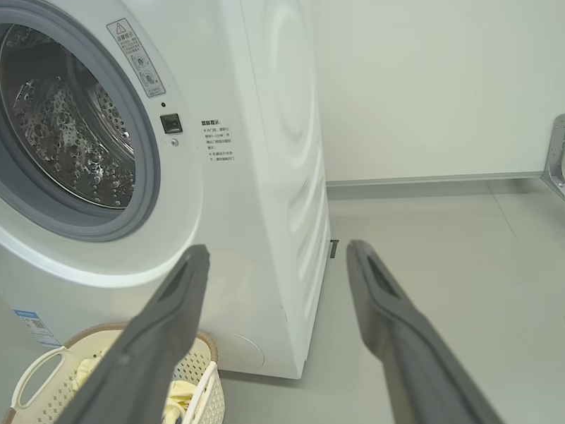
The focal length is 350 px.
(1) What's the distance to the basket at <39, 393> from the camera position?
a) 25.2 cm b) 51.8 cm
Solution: b) 51.8 cm
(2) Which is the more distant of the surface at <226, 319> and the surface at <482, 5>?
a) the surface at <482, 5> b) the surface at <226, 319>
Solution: a) the surface at <482, 5>
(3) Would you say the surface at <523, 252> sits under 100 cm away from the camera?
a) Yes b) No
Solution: a) Yes
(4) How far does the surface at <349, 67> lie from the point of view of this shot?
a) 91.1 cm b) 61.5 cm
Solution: a) 91.1 cm
